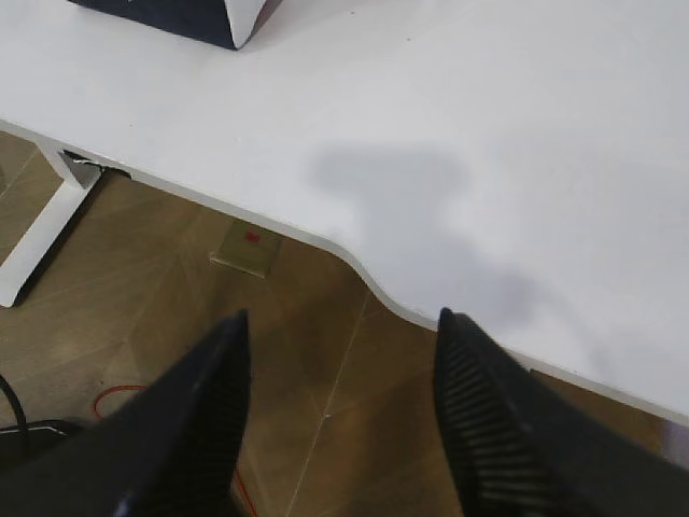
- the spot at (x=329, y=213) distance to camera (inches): 13
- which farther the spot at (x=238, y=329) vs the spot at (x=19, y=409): spot at (x=19, y=409)
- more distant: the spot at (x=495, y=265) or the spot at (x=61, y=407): spot at (x=61, y=407)
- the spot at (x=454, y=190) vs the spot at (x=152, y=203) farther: spot at (x=152, y=203)
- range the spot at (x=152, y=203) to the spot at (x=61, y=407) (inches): 18
